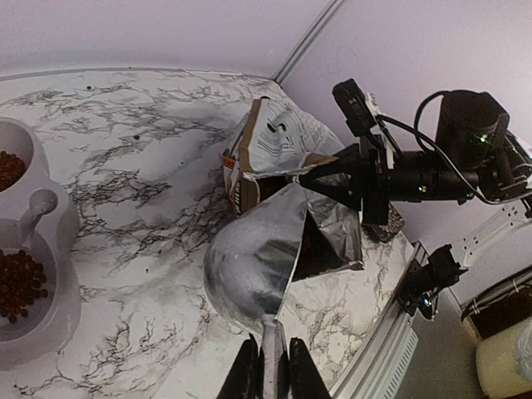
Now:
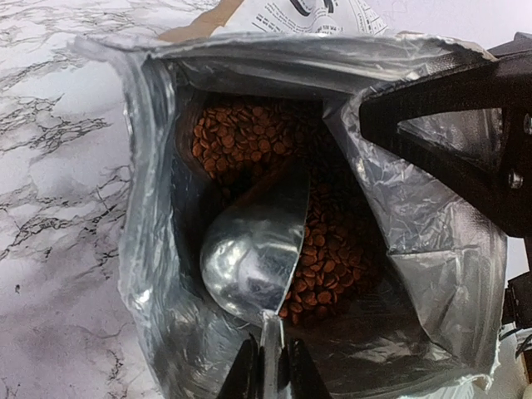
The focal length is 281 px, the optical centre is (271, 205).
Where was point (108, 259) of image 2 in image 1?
[190, 253]
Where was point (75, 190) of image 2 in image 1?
[165, 221]
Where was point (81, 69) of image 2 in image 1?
[143, 152]
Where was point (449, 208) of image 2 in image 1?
[335, 206]
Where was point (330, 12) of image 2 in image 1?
[285, 130]
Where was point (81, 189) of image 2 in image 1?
[169, 221]
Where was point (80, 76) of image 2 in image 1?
[144, 156]
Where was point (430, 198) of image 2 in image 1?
[328, 204]
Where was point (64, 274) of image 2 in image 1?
[170, 261]
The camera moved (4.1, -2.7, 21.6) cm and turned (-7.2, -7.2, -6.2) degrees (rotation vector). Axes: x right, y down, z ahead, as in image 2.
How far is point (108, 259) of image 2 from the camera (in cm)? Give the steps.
In image 1: (190, 253)
Lens distortion: too large to triangulate
Depth by eye ≈ 15.9 cm
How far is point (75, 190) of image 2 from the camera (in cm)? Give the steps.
In image 1: (165, 221)
Lens distortion: too large to triangulate
Depth by eye ≈ 16.4 cm
